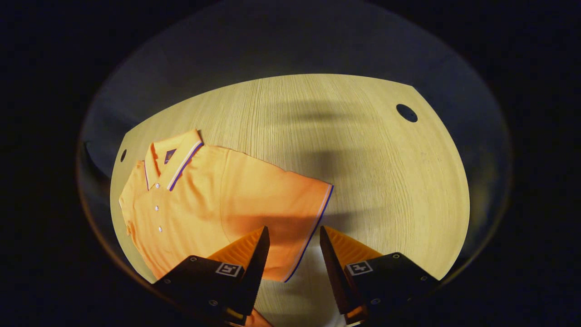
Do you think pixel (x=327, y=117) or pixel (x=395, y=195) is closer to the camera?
pixel (x=395, y=195)
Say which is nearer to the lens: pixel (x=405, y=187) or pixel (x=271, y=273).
pixel (x=271, y=273)
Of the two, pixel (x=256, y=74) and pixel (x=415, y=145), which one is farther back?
pixel (x=256, y=74)
